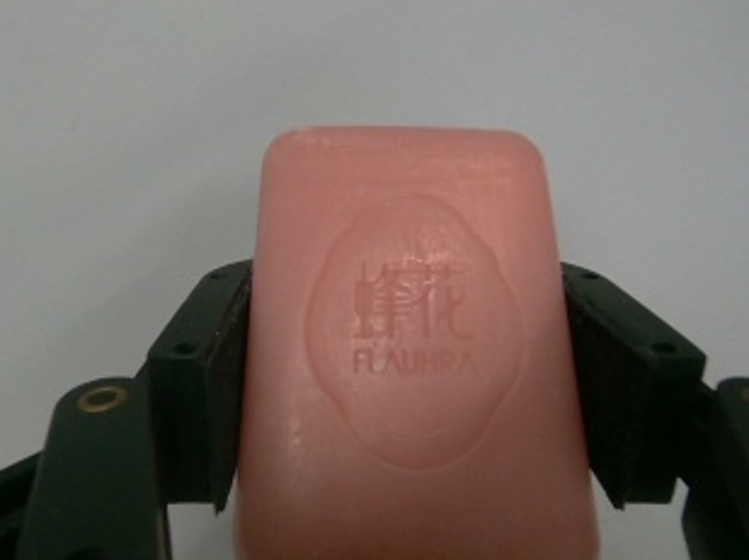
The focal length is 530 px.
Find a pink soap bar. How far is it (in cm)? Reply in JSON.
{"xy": [415, 459], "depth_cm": 6.6}
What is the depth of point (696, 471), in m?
0.065
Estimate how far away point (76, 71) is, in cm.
16.6
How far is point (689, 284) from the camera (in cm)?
13.9
